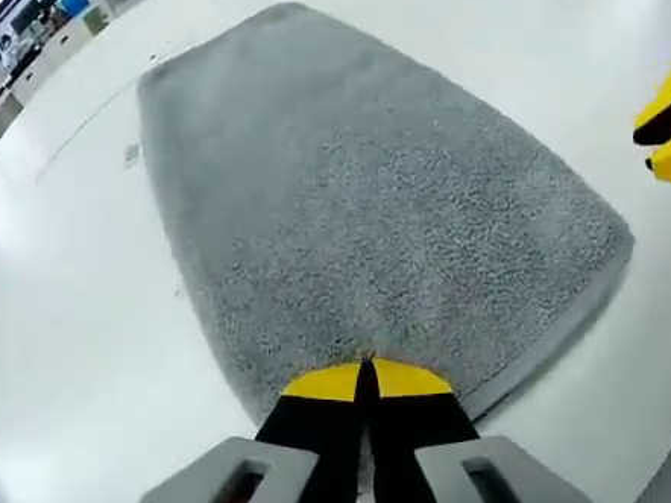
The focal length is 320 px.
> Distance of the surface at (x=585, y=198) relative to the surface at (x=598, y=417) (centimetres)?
10.6 centimetres
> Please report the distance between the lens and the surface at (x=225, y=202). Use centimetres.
16.0 centimetres
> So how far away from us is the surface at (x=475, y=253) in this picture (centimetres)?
12.2 centimetres
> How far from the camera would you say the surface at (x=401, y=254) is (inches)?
5.1 inches
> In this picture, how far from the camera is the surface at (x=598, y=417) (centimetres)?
9.3 centimetres
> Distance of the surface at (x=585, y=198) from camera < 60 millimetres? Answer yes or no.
no
